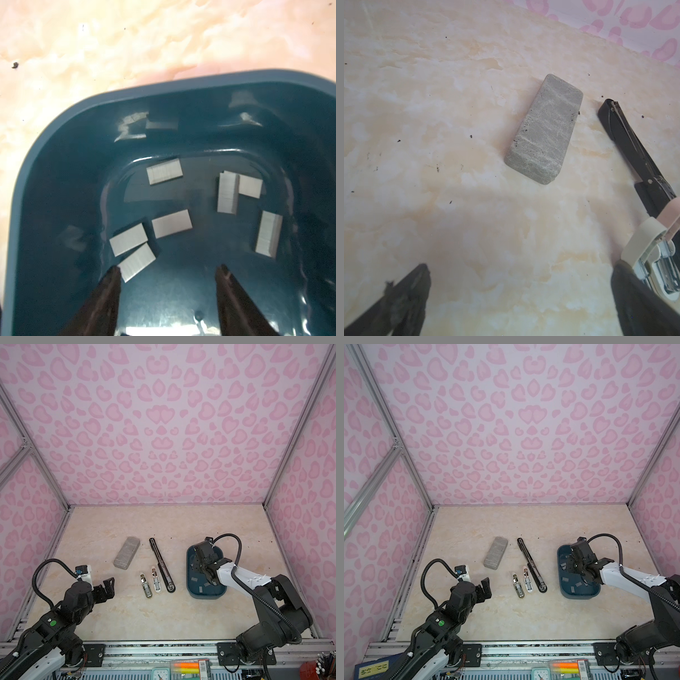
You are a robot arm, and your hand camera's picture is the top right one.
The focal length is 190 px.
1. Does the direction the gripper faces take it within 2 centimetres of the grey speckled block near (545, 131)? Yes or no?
no
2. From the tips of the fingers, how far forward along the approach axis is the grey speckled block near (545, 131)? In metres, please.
~0.170 metres
